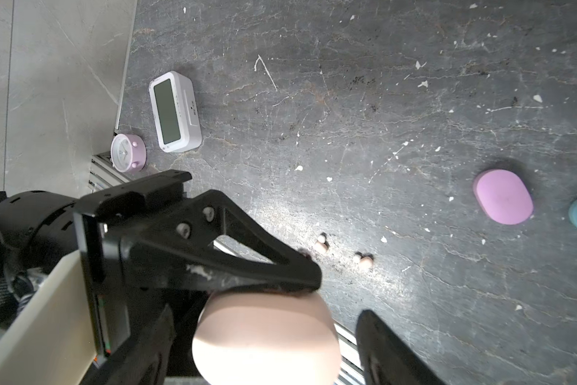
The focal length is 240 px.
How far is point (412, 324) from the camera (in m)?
0.347
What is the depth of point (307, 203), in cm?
40.4
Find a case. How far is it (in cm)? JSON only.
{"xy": [266, 343], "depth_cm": 9.0}
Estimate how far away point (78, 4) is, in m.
0.534
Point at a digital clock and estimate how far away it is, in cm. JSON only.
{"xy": [175, 111], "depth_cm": 46.1}
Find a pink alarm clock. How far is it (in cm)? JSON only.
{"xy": [127, 152], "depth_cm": 56.4}
